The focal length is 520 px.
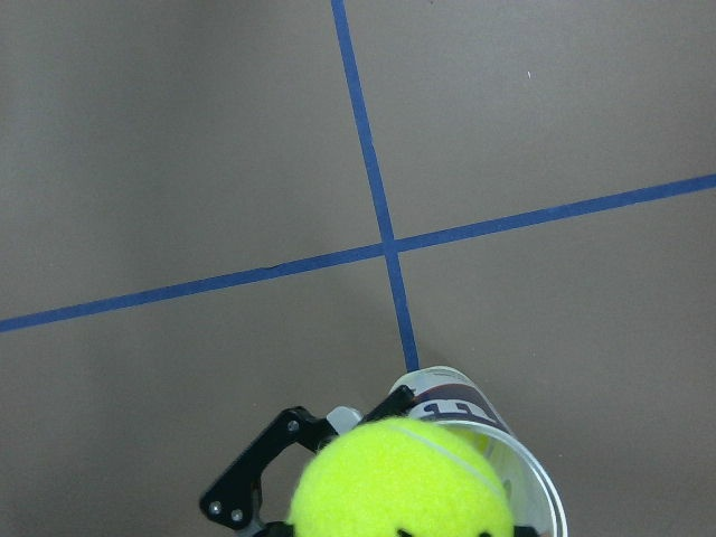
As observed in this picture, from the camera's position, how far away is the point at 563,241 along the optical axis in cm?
38.4

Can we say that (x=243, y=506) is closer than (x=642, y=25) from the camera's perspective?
Yes

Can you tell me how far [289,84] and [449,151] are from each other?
0.459 ft

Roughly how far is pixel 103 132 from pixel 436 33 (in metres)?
0.286

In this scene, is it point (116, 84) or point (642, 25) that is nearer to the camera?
point (642, 25)

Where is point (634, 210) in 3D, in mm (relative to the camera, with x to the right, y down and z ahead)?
(204, -41, 380)

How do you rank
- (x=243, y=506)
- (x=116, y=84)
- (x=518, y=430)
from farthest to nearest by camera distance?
(x=116, y=84), (x=518, y=430), (x=243, y=506)

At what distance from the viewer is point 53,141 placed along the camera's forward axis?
438 millimetres

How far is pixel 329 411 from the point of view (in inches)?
15.59

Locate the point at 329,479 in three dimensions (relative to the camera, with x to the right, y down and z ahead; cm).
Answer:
(-0.9, 6.5, 15.7)

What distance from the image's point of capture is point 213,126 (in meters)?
0.422

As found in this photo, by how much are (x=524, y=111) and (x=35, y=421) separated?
464 mm

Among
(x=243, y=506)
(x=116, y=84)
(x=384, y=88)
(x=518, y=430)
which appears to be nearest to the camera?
(x=243, y=506)

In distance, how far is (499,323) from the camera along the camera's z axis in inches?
15.17

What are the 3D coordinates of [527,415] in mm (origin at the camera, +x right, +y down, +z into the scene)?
(124, 109, 379)

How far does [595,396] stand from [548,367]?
0.126 feet

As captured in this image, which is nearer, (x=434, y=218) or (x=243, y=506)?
(x=243, y=506)

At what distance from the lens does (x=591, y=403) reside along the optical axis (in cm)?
37.4

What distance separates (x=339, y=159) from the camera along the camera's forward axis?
40.8 centimetres

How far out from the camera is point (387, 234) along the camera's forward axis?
400 mm

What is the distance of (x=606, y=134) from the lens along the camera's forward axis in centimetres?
38.5

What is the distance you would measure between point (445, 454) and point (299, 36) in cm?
36.5

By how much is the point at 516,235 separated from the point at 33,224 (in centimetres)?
39.7
